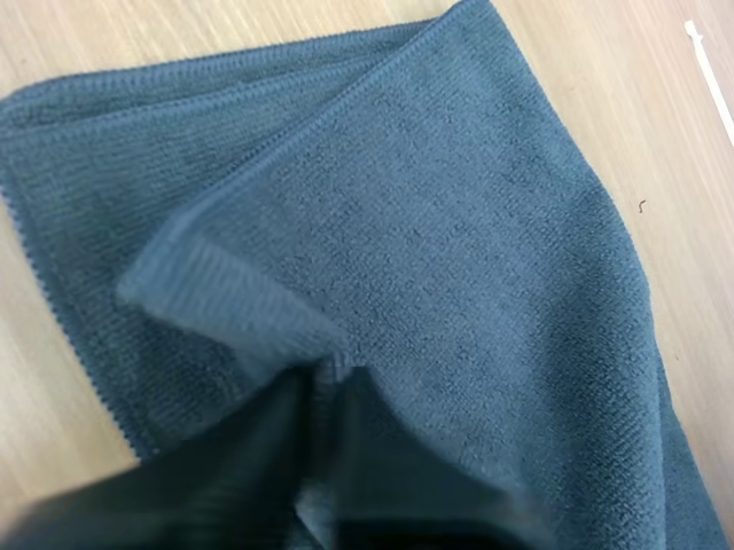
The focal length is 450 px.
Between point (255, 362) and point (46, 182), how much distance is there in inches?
2.75

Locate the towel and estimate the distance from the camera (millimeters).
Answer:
(482, 229), 177 millimeters

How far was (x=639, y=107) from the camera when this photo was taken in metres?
0.253

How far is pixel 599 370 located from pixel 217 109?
176 millimetres

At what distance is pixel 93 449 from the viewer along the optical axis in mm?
113

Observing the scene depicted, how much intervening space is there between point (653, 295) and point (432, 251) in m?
0.146

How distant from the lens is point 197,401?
11.6 centimetres

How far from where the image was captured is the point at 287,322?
0.129 m

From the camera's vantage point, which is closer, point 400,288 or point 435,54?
point 400,288

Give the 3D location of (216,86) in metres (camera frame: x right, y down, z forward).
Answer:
(-0.048, -0.057, 0.135)

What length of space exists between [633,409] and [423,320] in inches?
3.80

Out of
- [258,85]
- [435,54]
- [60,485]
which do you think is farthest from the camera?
[435,54]

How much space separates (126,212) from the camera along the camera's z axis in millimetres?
119

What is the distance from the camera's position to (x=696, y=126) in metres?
0.280

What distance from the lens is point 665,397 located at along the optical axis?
0.221 meters

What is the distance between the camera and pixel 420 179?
0.540 ft

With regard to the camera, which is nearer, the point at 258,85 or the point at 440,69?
the point at 258,85

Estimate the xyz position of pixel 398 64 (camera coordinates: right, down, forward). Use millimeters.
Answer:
(9, -79, 168)
